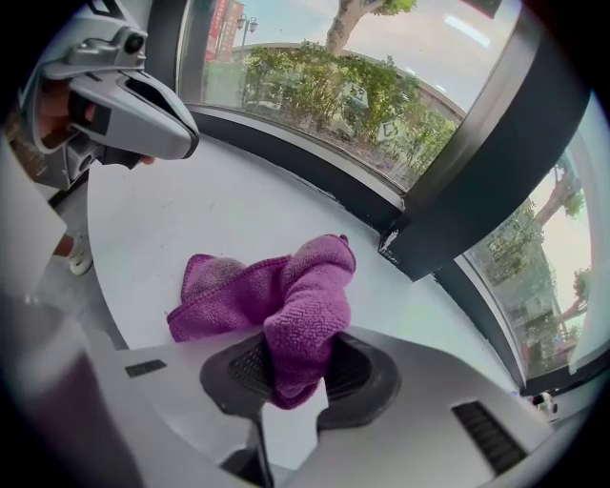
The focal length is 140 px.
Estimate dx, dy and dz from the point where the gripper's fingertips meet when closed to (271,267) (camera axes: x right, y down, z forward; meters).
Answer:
(-0.019, -0.037, 0.005)

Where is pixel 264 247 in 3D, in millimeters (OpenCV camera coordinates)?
(-42, 0, 149)

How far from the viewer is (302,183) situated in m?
0.228

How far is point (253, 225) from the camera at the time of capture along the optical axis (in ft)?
0.525

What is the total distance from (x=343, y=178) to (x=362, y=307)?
0.564 feet

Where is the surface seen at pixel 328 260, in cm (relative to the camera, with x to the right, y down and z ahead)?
(1.9, 1.0, 11.0)

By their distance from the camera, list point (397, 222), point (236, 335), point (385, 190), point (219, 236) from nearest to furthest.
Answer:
point (236, 335), point (219, 236), point (397, 222), point (385, 190)

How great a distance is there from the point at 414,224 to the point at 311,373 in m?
0.167

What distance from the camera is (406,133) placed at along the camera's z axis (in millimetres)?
169

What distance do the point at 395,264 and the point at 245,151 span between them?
33.3 centimetres

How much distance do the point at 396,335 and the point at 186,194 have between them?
0.318 meters

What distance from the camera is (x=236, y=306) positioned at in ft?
0.352

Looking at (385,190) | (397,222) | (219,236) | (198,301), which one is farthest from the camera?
(385,190)

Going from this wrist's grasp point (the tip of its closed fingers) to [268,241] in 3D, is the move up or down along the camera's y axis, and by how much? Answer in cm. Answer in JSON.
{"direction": "up", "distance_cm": 6.0}

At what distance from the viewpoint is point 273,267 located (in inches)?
4.41

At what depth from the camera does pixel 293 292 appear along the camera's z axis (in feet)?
0.296

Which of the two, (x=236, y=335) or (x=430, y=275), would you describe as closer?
(x=236, y=335)

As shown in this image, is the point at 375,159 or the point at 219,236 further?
the point at 375,159

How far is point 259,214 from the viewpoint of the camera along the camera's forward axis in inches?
6.71

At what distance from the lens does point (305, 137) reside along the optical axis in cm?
24.0

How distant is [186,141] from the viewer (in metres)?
0.068

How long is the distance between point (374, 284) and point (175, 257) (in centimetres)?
22.0

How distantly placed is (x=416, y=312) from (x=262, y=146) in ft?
1.166

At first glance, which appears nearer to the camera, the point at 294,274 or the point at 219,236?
the point at 294,274

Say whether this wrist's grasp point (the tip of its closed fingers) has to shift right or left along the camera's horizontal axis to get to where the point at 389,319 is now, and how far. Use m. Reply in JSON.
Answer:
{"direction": "right", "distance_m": 0.103}

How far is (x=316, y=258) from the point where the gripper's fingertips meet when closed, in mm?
48

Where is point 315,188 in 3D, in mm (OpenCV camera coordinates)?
(18, -97, 225)
